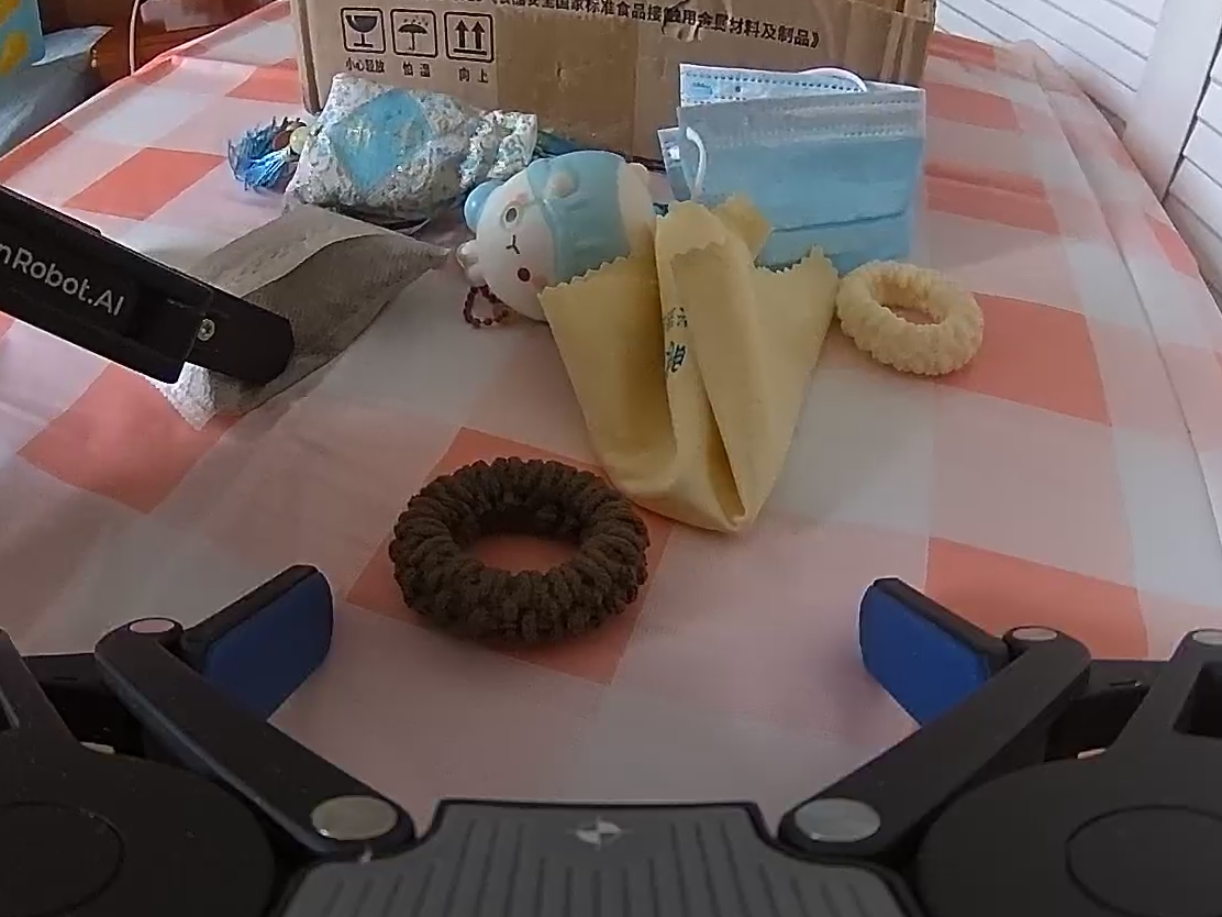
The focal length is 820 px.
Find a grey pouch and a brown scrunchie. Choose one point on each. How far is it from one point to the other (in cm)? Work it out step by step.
Grey pouch: pixel (307, 287), depth ≈ 21.0 cm
Brown scrunchie: pixel (521, 534), depth ≈ 16.5 cm
Gap in the image plane ≈ 8.4 cm
Depth gap = 21.0 - 16.5 = 4.5 cm
Distance = √(gap in the image plane² + depth gap²) = √(8.4² + 4.5²) = 9.5 cm
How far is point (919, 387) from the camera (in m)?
0.207
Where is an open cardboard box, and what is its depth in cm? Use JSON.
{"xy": [614, 12], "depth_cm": 26.2}
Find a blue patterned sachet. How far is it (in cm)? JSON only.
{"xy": [384, 144], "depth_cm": 24.0}
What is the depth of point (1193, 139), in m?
0.347
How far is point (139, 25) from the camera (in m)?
0.661
